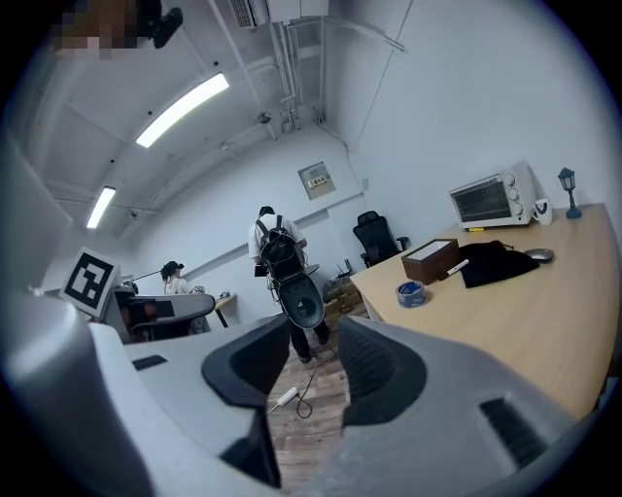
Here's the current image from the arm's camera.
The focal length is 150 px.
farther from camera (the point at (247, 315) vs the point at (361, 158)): point at (247, 315)
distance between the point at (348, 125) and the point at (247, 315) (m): 3.62
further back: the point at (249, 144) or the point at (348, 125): point at (249, 144)
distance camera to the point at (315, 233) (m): 2.35
